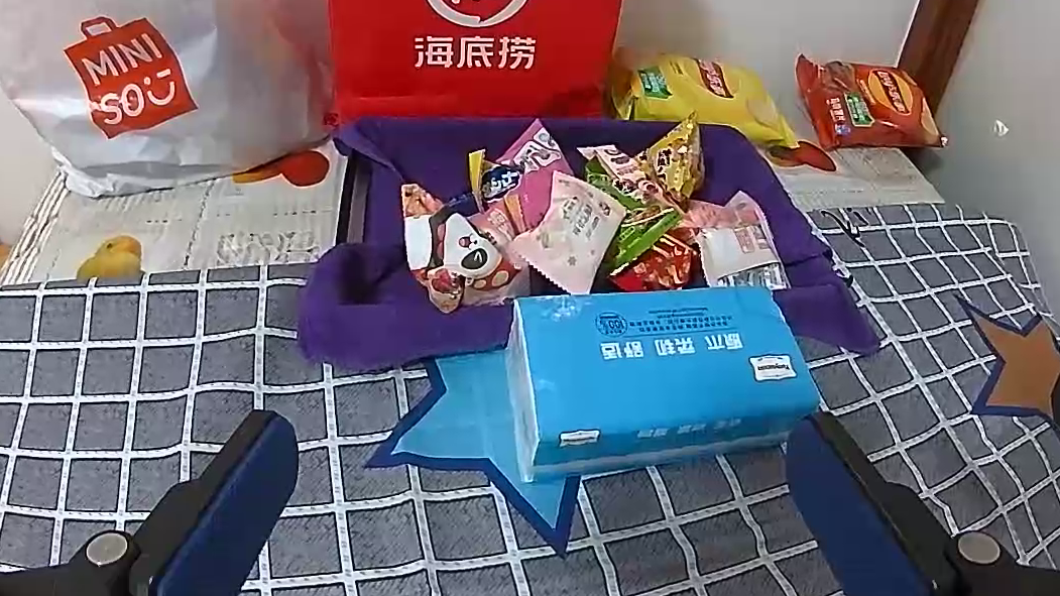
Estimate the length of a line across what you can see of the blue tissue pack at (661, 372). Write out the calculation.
Physical size ≈ 9.2 cm
Edges: (651, 292), (673, 460)
Apparent size = sqrt((673 - 651)^2 + (460 - 292)^2) = 169 px
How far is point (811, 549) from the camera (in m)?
0.290
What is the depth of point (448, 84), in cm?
48.9
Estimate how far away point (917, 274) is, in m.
0.467
